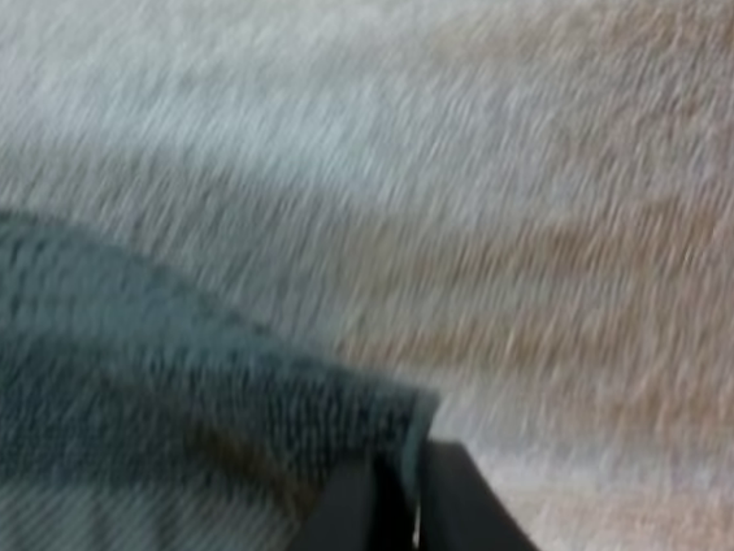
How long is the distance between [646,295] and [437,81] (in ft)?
0.34

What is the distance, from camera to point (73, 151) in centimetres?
30.5

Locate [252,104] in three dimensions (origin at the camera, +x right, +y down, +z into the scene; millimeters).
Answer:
(-41, -62, 288)

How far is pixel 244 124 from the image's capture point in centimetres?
28.8

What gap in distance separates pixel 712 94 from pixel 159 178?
0.20m

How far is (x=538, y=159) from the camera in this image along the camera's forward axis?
269 mm

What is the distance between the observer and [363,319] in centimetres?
28.1

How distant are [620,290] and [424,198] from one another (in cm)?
7.4

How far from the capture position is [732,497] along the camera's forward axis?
10.06 inches

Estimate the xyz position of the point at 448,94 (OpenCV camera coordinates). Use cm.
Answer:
(2.9, -6.4, 28.3)

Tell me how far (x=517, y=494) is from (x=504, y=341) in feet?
0.17

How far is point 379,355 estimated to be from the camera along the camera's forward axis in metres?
0.28

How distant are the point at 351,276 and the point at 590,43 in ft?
0.38

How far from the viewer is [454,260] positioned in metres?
0.28

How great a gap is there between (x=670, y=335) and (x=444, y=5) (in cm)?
14.0

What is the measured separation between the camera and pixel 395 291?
0.28 m

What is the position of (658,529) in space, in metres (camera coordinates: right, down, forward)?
(0.095, 0.083, 0.258)

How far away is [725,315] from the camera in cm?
25.8
